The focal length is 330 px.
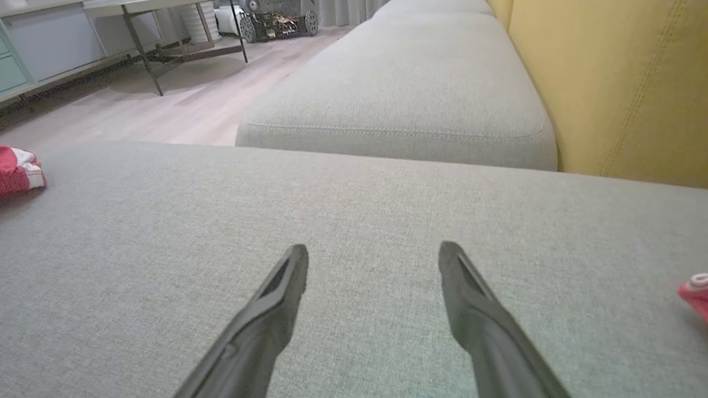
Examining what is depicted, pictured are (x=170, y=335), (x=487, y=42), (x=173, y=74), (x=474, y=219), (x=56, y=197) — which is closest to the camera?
(x=170, y=335)

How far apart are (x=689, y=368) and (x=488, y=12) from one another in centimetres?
166.4

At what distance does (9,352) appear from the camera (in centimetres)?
19.2

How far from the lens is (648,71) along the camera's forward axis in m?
0.357

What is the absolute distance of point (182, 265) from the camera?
0.778ft

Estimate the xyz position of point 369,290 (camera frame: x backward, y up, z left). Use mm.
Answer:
(-201, -58, -10)

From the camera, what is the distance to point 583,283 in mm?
192

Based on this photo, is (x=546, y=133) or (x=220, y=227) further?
(x=546, y=133)

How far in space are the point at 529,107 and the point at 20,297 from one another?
2.183ft

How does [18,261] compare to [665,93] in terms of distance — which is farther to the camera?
[665,93]

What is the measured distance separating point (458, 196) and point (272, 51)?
9.225ft

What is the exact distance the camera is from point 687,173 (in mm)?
380

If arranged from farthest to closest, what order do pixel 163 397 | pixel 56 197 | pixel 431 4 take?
pixel 431 4, pixel 56 197, pixel 163 397

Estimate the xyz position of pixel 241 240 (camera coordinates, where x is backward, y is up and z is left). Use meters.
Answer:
(-0.254, -0.032, 0.087)

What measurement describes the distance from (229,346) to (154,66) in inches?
122.16

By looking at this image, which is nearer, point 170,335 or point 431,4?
point 170,335

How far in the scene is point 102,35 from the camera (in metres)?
2.205

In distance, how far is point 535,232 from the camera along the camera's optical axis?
23.5 cm

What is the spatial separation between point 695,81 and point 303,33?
3.275 metres

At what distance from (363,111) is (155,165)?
317mm

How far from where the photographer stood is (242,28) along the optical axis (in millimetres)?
3104

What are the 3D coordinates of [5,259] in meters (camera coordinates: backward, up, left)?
(-0.268, -0.051, 0.293)

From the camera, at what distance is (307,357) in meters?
0.169
